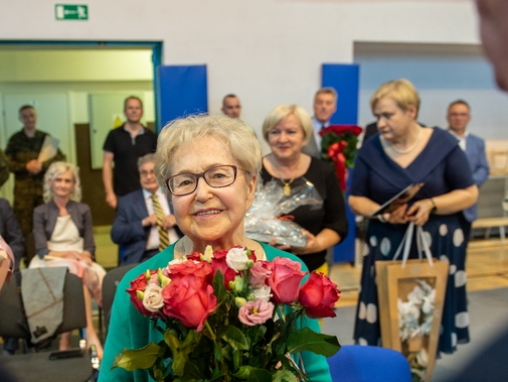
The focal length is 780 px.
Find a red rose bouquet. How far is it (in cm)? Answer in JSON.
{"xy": [340, 148], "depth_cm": 403.0}
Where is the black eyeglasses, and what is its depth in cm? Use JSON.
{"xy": [207, 174], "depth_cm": 155.7}
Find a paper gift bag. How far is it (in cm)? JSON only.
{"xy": [399, 293], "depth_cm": 251.8}
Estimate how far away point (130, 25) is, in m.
4.947
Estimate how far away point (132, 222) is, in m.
3.386
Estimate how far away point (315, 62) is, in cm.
536.3
